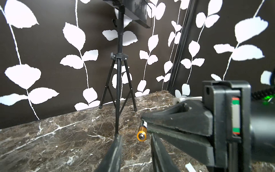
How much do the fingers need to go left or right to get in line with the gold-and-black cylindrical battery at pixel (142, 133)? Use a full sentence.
The arm's lateral step to align the jaws with the gold-and-black cylindrical battery at pixel (142, 133) is 0.3 in right.

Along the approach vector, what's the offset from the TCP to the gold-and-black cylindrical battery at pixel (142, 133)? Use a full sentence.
The remaining forward travel before the fingers are even with the gold-and-black cylindrical battery at pixel (142, 133) is 0.6 in.

